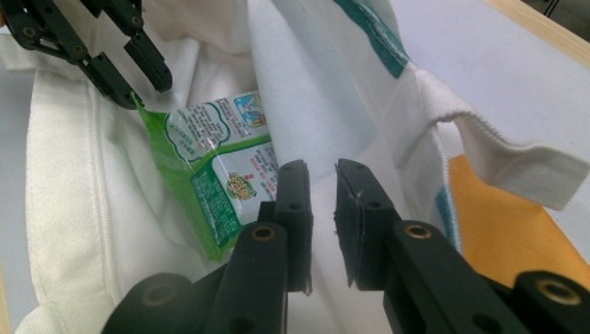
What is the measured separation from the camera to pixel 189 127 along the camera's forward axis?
0.200 meters

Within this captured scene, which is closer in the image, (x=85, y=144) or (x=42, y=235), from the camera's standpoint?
(x=42, y=235)

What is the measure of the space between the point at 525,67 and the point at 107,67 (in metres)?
0.354

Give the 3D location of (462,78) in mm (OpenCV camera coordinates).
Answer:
(157, -82, 281)

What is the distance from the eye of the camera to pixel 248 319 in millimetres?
47

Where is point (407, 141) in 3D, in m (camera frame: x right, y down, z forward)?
(0.033, -0.007, 0.088)

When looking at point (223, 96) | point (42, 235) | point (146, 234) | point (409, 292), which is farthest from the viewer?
point (223, 96)

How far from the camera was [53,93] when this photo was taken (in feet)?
0.604

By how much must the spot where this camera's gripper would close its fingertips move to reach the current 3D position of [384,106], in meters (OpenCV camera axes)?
(0.027, -0.031, 0.009)

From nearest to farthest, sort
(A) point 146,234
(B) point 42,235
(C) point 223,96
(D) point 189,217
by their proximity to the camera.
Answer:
(B) point 42,235
(A) point 146,234
(D) point 189,217
(C) point 223,96

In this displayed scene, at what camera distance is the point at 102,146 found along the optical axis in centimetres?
17.1

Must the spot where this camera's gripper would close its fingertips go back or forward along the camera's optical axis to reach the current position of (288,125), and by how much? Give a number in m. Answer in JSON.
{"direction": "forward", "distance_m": 0.050}

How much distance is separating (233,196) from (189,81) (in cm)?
11.7

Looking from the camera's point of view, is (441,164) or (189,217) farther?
(189,217)

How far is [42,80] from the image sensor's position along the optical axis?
0.615ft

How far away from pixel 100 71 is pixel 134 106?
0.092 feet

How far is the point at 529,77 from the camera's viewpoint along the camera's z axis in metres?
0.281

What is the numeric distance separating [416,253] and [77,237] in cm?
14.6

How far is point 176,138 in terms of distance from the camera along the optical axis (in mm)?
198

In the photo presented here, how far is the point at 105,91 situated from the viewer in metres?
0.198

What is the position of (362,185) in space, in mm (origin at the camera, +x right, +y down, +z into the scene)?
(20, 6, 89)

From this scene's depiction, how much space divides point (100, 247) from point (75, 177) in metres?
0.041

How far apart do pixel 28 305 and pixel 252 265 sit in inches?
8.88

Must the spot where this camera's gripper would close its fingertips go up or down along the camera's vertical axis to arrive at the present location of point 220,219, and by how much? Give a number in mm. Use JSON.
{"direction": "down", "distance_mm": 23}

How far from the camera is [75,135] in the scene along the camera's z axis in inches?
6.68

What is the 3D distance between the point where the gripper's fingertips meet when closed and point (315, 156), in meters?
0.045

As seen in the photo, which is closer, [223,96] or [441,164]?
[441,164]
